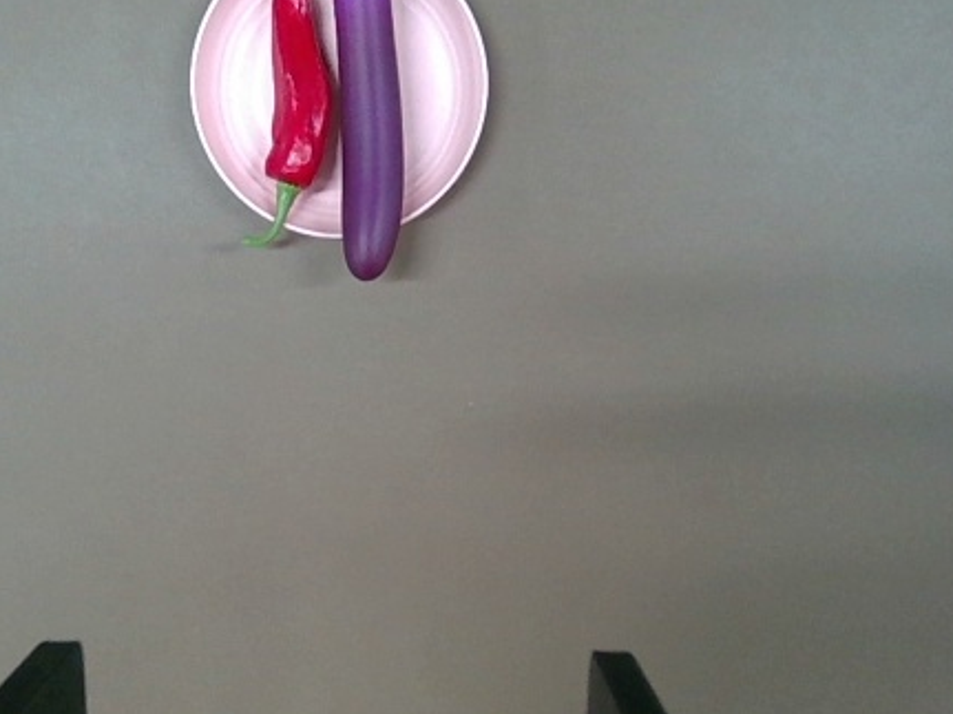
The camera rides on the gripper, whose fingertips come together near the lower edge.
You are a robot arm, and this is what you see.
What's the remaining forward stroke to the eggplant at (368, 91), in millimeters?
Around 392 millimeters to go.
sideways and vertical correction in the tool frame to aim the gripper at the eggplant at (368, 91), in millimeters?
It's 5 millimeters to the left and 207 millimeters up in the gripper's frame.
